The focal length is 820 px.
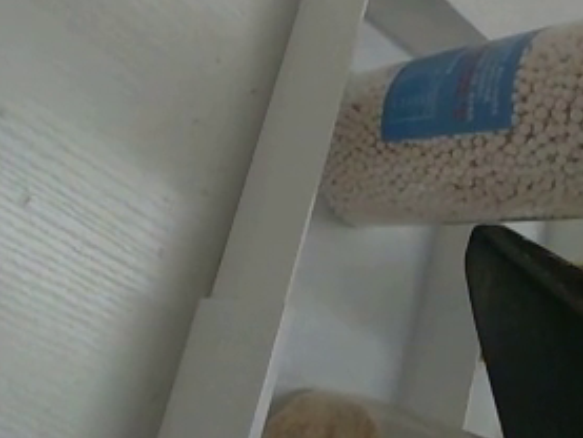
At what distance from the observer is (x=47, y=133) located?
235 millimetres

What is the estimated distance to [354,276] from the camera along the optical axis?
31.5cm

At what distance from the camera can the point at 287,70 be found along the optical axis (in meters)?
0.290

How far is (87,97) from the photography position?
244mm

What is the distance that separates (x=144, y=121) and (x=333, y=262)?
0.093 metres

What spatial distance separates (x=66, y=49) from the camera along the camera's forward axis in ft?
0.787

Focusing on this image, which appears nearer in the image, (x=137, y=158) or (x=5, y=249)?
(x=5, y=249)

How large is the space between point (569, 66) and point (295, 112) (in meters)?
0.091

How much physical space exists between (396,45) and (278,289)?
5.36 inches

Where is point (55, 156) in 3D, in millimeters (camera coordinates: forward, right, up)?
(238, -69, 18)

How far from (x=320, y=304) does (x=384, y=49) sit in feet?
0.350

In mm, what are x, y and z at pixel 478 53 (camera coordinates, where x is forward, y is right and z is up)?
(252, 57, 51)

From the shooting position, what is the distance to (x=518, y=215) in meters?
0.255

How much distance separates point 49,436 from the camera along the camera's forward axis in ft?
0.772

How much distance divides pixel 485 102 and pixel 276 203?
7.2cm

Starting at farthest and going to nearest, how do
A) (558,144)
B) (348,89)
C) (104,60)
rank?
(348,89)
(104,60)
(558,144)

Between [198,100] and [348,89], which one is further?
[348,89]

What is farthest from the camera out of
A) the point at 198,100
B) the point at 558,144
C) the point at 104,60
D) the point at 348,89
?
the point at 348,89

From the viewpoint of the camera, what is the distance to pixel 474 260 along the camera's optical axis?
151mm

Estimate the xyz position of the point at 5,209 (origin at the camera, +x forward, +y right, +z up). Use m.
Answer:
(0.227, -0.080, 0.003)

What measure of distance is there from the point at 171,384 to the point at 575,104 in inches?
5.79

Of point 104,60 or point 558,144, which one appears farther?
point 104,60

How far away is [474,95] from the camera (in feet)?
0.800
